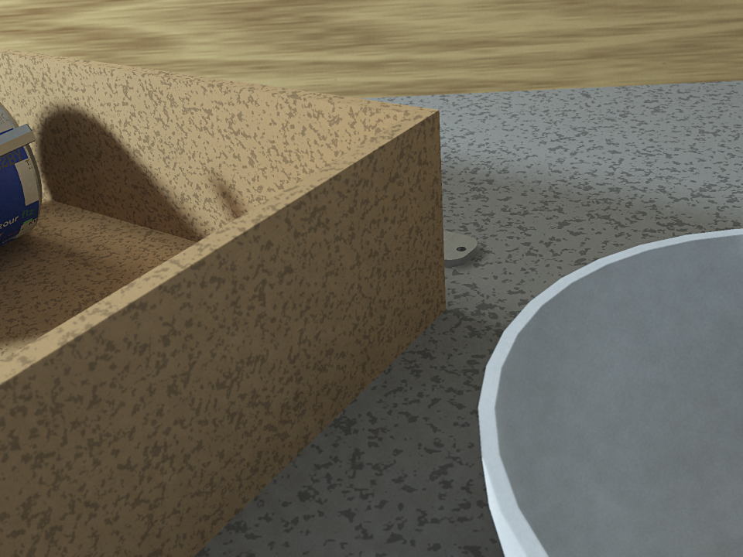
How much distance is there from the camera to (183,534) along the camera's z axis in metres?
0.198

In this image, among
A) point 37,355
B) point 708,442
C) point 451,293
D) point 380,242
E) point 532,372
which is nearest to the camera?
point 37,355

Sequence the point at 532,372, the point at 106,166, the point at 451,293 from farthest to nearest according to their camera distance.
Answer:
the point at 106,166
the point at 451,293
the point at 532,372

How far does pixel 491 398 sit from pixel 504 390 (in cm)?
1.2

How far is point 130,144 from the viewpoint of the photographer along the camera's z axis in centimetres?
34.2

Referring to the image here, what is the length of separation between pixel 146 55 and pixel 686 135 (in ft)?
1.675

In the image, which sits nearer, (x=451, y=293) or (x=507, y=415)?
(x=507, y=415)

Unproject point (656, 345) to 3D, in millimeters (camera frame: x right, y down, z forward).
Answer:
(73, 17, 206)

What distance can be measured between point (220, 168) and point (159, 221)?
0.182ft

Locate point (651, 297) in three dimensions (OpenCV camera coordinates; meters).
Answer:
(0.070, 0.005, 0.203)

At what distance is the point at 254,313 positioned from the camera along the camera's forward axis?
0.201 meters

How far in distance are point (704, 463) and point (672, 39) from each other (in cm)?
58.4

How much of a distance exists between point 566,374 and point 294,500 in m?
0.081

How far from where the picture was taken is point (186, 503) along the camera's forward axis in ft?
0.642

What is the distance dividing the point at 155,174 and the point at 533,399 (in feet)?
0.715

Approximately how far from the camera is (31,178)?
331 millimetres

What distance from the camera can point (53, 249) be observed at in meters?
0.351

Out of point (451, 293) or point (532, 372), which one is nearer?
point (532, 372)

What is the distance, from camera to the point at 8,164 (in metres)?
0.322

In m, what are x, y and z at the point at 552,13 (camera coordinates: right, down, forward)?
(0.156, -0.228, 0.695)

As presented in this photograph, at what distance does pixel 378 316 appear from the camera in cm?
25.3

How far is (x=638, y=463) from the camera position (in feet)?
0.651
